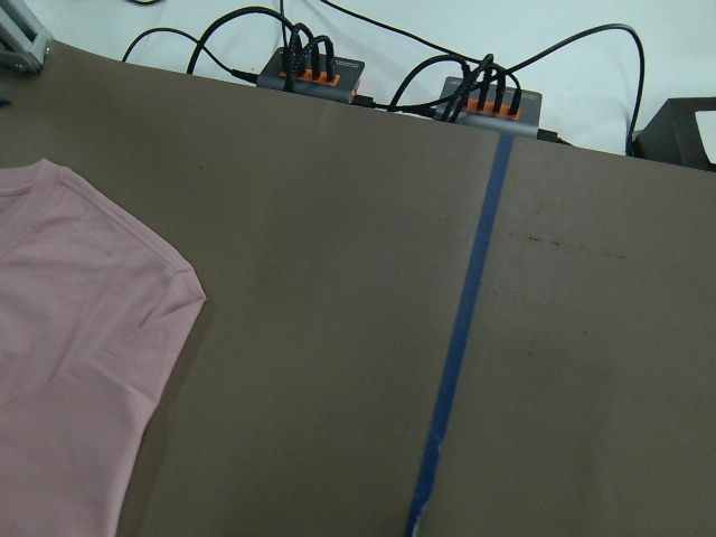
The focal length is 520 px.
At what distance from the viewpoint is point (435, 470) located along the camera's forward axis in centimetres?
31.2

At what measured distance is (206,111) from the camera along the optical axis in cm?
40.6

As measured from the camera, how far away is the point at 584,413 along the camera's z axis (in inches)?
12.48

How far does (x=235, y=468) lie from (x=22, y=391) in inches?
6.06

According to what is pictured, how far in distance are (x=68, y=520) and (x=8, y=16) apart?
0.35 m

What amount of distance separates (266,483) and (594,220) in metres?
0.28

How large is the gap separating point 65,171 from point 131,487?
236 mm

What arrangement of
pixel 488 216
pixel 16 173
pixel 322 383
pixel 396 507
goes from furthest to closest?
pixel 16 173 → pixel 488 216 → pixel 322 383 → pixel 396 507

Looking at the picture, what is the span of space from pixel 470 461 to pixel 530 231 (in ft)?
0.52

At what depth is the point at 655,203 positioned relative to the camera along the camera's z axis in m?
0.36

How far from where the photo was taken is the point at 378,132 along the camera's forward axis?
0.39 metres

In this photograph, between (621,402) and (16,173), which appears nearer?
(621,402)

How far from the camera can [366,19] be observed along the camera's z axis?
21.83 inches

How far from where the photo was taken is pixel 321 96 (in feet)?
1.61

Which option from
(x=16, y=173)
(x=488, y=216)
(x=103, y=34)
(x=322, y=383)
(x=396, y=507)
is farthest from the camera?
(x=103, y=34)

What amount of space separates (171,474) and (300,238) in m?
0.17

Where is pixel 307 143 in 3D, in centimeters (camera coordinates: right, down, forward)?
(-4.0, -9.3, 39.2)

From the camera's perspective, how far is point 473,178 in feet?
1.23

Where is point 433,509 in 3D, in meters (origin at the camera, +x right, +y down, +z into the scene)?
(0.044, 0.143, 0.305)

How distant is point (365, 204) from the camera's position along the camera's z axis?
37.2cm

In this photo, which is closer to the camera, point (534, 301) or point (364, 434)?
point (364, 434)

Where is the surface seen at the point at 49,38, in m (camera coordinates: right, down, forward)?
(-0.249, -0.184, 0.414)

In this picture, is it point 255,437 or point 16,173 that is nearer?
point 255,437
